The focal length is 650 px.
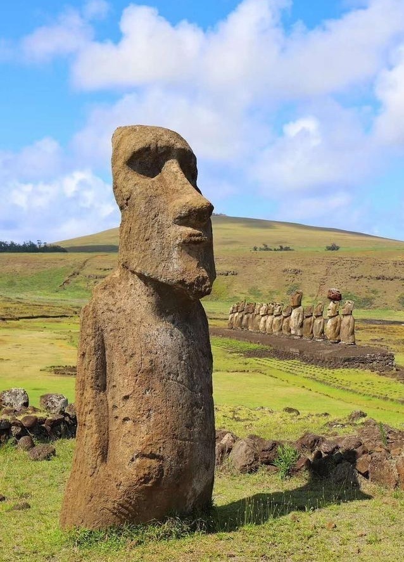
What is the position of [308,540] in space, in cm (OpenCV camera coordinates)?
(97, 238, 595)

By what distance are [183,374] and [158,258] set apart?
1090mm

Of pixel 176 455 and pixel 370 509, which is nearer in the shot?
pixel 176 455

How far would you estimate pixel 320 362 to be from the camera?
81.5 feet

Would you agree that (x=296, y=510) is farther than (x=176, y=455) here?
Yes

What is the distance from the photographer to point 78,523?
5.89m

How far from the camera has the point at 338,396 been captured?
17.1m

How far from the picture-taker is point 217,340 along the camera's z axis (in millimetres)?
32781

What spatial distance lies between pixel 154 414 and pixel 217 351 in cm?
2166

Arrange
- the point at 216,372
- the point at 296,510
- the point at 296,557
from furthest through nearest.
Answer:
1. the point at 216,372
2. the point at 296,510
3. the point at 296,557

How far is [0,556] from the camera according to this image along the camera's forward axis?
18.4 feet

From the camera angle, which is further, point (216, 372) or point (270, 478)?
point (216, 372)

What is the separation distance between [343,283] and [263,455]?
6901cm

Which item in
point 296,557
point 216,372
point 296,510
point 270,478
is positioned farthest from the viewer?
point 216,372

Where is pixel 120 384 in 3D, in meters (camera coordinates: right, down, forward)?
(-0.74, 0.94, 5.85)

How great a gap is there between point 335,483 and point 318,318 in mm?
24124

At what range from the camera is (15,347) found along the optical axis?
2491cm

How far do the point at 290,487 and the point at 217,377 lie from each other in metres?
11.1

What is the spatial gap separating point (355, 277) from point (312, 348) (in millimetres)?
51631

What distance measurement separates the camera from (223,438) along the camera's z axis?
9.40 m

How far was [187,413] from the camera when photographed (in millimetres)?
5867

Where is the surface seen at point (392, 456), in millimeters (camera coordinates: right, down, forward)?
(2412, 2224, 8203)

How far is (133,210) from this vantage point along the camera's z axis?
6086 mm
